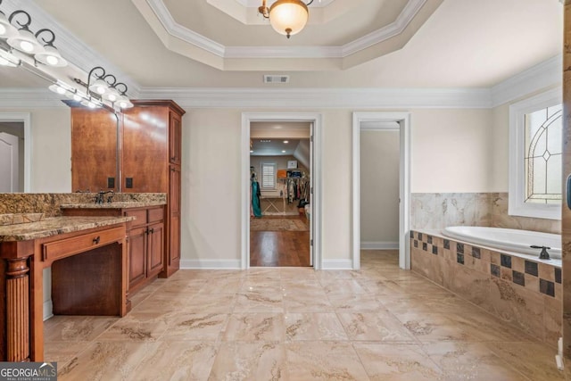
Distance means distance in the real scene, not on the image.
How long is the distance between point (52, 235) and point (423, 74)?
3.47 meters

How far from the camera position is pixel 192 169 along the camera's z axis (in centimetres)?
343

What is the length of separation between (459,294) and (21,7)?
13.6ft

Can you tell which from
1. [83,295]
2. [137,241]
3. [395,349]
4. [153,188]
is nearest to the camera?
[395,349]

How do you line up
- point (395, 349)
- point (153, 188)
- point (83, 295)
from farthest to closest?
point (153, 188) > point (83, 295) > point (395, 349)

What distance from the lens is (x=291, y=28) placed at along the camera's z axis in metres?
1.61

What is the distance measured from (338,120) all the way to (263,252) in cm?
231

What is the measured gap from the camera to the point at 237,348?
5.64ft

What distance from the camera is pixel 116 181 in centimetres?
298

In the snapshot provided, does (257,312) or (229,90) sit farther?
(229,90)

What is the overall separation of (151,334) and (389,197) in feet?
13.4

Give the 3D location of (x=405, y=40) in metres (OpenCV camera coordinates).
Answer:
(1.04, -1.30, 2.36)

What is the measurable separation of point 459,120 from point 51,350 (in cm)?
450

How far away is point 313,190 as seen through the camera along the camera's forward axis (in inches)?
137

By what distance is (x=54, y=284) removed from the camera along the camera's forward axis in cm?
215

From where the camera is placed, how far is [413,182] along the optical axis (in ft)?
11.4

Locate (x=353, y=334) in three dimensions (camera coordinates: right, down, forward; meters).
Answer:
(0.47, 0.99, 1.89)

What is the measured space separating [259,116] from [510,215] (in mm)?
3225

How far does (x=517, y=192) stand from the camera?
10.4 feet

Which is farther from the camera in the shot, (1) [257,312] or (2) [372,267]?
(2) [372,267]

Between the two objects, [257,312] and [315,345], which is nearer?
[315,345]

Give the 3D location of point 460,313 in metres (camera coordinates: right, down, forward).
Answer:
(1.41, 0.99, 2.20)

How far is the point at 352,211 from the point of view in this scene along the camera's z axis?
11.3 feet
